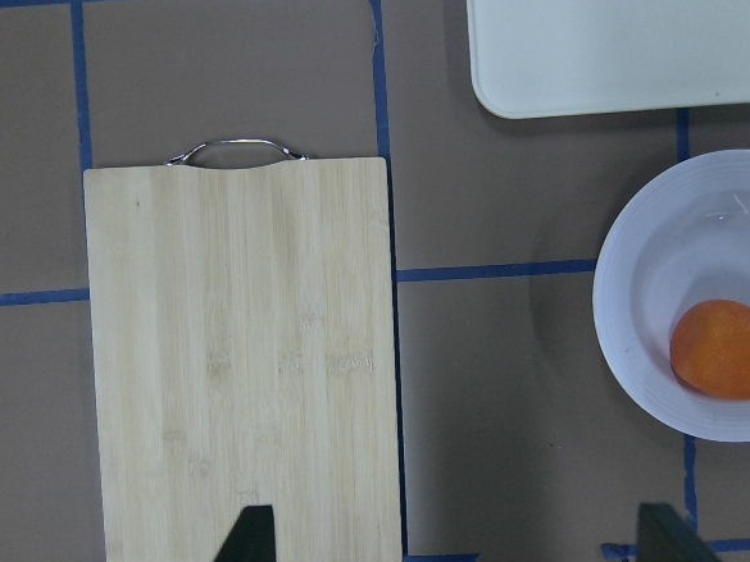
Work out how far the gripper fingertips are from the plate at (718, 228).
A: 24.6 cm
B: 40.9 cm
B: 40.9 cm
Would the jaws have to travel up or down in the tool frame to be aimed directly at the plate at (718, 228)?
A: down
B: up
B: up
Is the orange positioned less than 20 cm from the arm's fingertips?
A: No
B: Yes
A: No
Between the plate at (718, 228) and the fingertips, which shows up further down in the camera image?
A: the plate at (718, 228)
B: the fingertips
B: the fingertips
